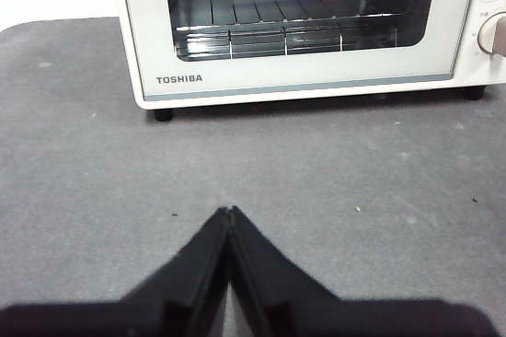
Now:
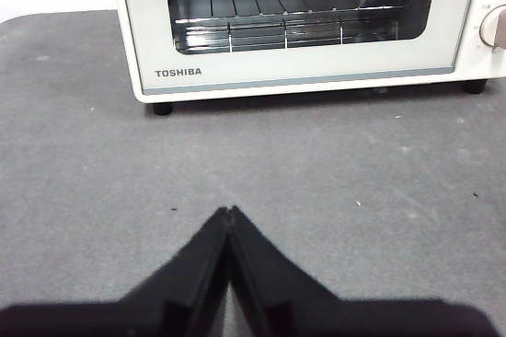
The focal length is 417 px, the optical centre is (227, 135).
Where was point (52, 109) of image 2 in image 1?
[54, 115]
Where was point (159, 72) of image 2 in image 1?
[160, 78]
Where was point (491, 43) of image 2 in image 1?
[489, 50]
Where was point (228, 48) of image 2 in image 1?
[229, 55]
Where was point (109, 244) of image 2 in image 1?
[109, 249]
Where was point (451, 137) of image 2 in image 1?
[450, 143]
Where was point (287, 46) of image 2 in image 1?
[287, 53]
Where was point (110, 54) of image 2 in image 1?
[112, 61]
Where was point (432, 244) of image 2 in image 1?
[432, 249]
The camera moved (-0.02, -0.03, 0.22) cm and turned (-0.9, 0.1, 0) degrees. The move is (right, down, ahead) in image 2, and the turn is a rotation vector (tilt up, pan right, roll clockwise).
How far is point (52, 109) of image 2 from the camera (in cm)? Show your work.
Match in image 1: (54, 115)
Lens distortion: small
Without the rotation = (54, 115) rotated by (0.9, -0.1, 0) degrees = (53, 108)
Disparity in x = 53 − 52 = 1 px, too small to triangulate
Depth ≈ 44.1 cm
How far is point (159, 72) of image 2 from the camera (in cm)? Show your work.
Match in image 1: (160, 78)
Lens distortion: small
Without the rotation = (160, 78) rotated by (0.9, -0.1, 0) degrees = (159, 71)
Disparity in y = 71 − 72 = -1 px, too small to triangulate
Depth ≈ 37.5 cm
